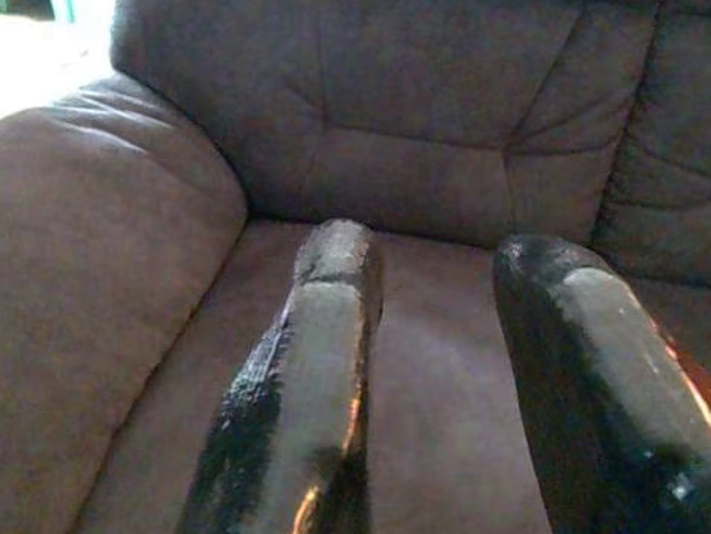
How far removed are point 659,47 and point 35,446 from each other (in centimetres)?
72.3

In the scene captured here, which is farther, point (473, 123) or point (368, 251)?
point (473, 123)

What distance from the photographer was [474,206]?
714 millimetres

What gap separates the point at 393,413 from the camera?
494mm

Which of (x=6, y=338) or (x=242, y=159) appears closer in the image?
(x=6, y=338)

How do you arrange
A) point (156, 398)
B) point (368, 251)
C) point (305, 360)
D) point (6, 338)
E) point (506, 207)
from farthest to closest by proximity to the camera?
point (506, 207), point (156, 398), point (6, 338), point (368, 251), point (305, 360)

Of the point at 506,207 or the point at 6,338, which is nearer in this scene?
the point at 6,338

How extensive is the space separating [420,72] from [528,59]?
0.124 meters

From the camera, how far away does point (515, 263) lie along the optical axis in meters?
0.087

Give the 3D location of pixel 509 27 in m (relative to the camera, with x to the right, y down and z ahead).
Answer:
(0.173, -0.269, 0.659)

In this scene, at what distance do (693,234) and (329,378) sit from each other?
78.2 cm

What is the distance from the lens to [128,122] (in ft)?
2.082

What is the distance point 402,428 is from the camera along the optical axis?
0.486 metres

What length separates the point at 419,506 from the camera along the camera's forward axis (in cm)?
44.4

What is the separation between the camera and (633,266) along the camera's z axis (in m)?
0.747

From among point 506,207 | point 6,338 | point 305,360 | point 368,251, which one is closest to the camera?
point 305,360

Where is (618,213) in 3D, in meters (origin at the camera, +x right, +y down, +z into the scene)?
(0.324, -0.066, 0.736)

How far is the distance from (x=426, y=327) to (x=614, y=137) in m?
0.346

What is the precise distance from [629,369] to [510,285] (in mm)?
29

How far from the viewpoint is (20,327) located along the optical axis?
410mm

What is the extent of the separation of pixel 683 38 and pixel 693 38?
0.011 metres

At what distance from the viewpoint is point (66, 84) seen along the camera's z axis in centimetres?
69.6

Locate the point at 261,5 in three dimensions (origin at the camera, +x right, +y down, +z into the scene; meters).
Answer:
(-0.104, -0.291, 0.649)
